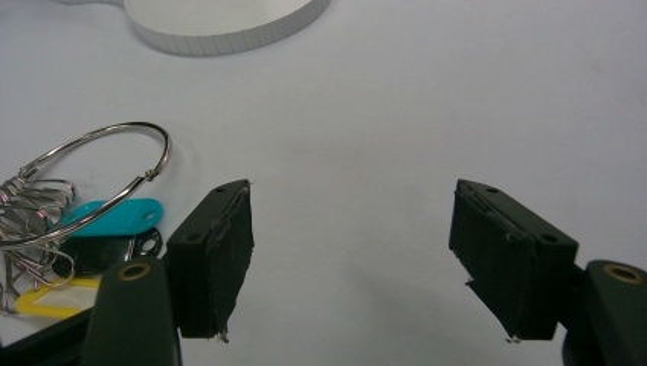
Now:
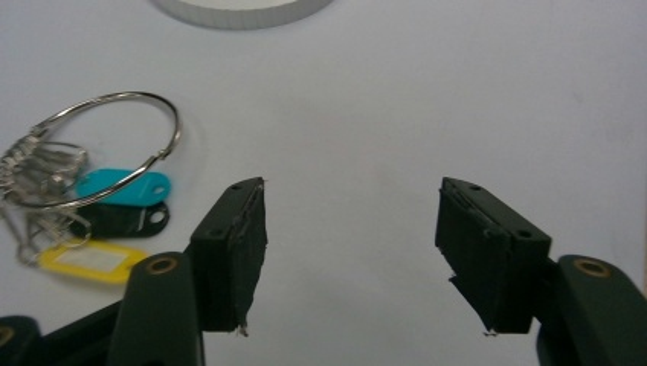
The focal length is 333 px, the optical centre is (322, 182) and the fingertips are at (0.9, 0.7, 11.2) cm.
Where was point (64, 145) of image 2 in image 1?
[52, 181]
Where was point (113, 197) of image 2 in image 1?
[100, 225]
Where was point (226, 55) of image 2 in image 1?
[216, 79]
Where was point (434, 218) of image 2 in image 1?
[448, 221]
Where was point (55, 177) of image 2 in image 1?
[40, 213]
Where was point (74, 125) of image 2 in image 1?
[64, 164]
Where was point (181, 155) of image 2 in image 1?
[173, 179]
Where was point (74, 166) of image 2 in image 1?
[61, 201]
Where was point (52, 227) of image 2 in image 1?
[34, 269]
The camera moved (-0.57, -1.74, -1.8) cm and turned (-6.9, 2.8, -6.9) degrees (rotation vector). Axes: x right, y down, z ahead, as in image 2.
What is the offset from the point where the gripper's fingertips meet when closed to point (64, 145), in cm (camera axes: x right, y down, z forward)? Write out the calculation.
Match in image 1: (52, 181)
Lens distortion: small
Corrected for the turn = (52, 181) rotated by (6.9, -2.8, 6.9) degrees = (25, 104)
Parallax in y = 104 - 145 = -41 px
Pixels from centre = 104 - 182 = -78 px
Depth = (focal length · move down - pixels from centre · move ahead) / parallax = (333 · (-1.74) - (-78) · (-1.8)) / (-41) = (-579.42 - 140.4) / (-41) = -719.82 / (-41) = 17.6 cm
Right of the camera ≈ -13.8 cm
Down from the camera ≈ -2.0 cm
From the fingertips = (right, down, depth) - fingertips = (-13.8, -2.0, 17.6) - (0.9, 0.7, 11.2) = (-14.7, -2.7, 6.4) cm
Would the fingertips close on that exact spot? no
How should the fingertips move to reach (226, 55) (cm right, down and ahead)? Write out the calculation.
Match in image 1: (216, 79)
Lens distortion: small
Corrected for the turn = (216, 79) rotated by (6.9, -2.8, 6.9) degrees = (209, 17)
Parallax in y = 17 - 55 = -38 px
Pixels from centre = 17 - 182 = -165 px
Depth = (focal length · move down - pixels from centre · move ahead) / parallax = (333 · (-1.74) - (-165) · (-1.8)) / (-38) = (-579.42 - 297) / (-38) = -876.42 / (-38) = 23.1 cm
Right of the camera = (x - centre x) · depth / focal length = (226 - 322) · 23.1 / 333 = -6.7 cm
Down from the camera = (y - centre y) · depth / focal length = (55 - 182) · 23.1 / 333 = -8.8 cm
From the fingertips = (right, down, depth) - fingertips = (-6.7, -8.8, 23.1) - (0.9, 0.7, 11.2) = (-7.6, -9.5, 11.9) cm
Would the fingertips close on that exact spot? no
